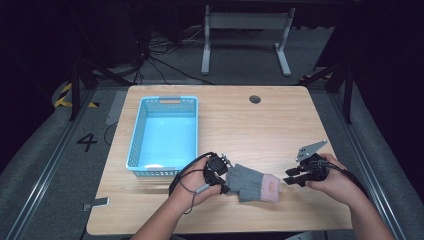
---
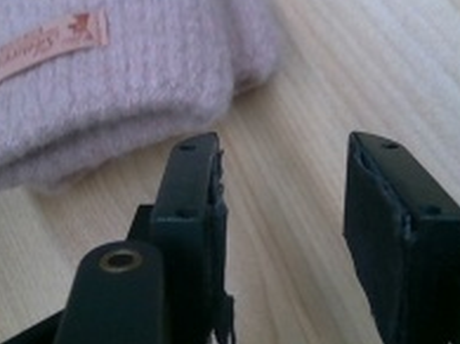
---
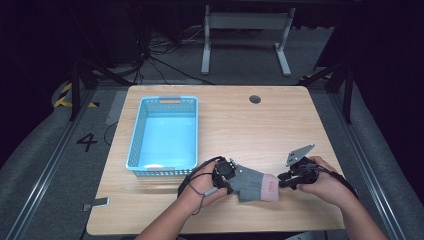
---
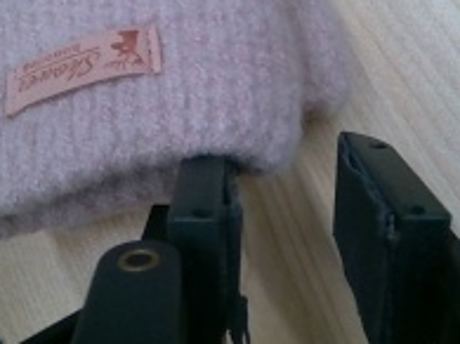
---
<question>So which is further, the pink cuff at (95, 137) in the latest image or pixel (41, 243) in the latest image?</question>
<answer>Pixel (41, 243) in the latest image.</answer>
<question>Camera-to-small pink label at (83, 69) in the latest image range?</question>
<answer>100 mm.</answer>
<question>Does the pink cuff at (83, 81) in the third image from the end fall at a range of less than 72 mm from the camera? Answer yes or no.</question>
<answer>No.</answer>
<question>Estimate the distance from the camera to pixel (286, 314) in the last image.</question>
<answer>121 mm.</answer>
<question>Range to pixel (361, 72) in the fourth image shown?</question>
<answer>127 mm.</answer>
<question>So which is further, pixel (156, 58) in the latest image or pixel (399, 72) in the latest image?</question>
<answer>Pixel (399, 72) in the latest image.</answer>
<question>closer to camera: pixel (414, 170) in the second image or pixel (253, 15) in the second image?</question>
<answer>Pixel (414, 170) in the second image.</answer>
